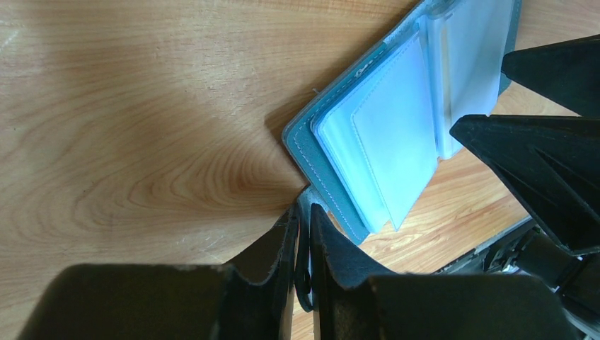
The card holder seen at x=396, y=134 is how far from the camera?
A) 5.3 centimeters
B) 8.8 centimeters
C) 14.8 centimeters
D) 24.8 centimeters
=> C)
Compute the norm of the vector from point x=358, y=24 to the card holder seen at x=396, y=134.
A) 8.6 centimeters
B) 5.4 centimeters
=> B)
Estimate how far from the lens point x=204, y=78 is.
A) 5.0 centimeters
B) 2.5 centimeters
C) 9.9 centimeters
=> C)
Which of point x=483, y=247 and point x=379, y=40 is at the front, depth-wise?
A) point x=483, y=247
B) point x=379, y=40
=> B)
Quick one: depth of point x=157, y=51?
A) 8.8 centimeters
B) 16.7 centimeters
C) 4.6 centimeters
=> A)
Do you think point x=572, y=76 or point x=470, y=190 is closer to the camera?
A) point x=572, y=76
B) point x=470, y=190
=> A)
